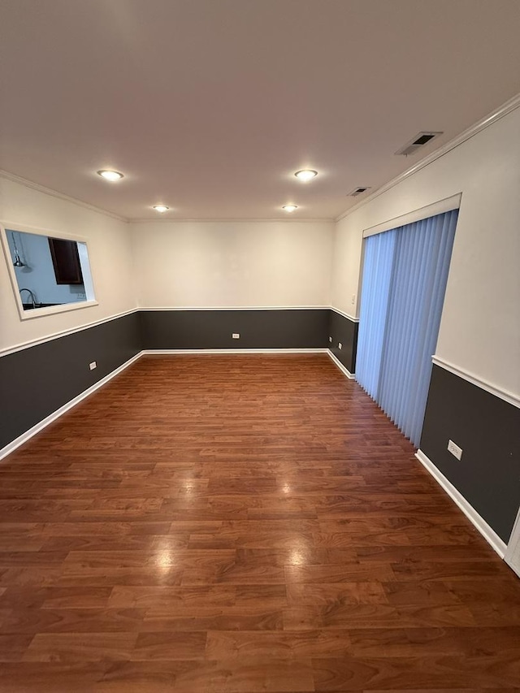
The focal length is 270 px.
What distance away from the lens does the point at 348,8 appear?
955 millimetres

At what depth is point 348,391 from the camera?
3.79 meters

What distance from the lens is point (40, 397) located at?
2896 mm

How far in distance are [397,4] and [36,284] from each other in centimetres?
606

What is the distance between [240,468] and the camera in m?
2.32

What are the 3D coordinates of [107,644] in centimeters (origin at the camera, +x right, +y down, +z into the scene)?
(-68, 133, 122)

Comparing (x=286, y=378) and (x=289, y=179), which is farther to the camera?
(x=286, y=378)

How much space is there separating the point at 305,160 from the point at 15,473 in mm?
3498

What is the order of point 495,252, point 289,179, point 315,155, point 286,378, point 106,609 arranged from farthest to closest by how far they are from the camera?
point 286,378 → point 289,179 → point 315,155 → point 495,252 → point 106,609

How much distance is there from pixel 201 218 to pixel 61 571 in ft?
15.8

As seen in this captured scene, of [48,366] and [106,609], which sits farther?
[48,366]

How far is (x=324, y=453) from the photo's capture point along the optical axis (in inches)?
98.7

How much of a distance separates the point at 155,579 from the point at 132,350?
422 centimetres

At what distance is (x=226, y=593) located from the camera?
1.41m

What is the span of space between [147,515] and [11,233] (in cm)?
560

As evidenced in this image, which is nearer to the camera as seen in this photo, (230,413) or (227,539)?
(227,539)

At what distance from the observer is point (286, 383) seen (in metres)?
4.09

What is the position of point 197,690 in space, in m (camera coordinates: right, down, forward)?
(-0.25, 1.36, 1.08)

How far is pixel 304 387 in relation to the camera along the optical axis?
3.92 meters

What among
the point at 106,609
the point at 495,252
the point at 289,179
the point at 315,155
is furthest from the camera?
the point at 289,179

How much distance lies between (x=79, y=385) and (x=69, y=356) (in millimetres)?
428

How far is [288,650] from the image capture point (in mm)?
1199

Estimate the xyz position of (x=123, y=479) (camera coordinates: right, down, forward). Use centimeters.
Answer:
(-108, 106, 219)
